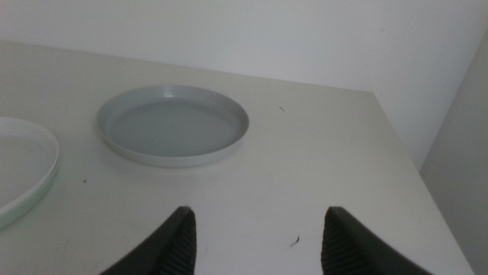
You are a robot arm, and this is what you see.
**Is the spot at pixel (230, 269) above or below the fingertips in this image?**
In the image, the spot at pixel (230, 269) is below the fingertips.

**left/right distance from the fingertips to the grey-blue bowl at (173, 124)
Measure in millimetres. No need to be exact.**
Centering the tool tip on the grey-blue bowl at (173, 124) calls for a sideways translation of 100 mm left.

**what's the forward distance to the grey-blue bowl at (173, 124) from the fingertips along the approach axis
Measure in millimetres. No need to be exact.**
The approach depth from the fingertips to the grey-blue bowl at (173, 124) is about 327 mm.

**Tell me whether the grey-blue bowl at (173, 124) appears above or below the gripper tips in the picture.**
The grey-blue bowl at (173, 124) appears above the gripper tips in the picture.

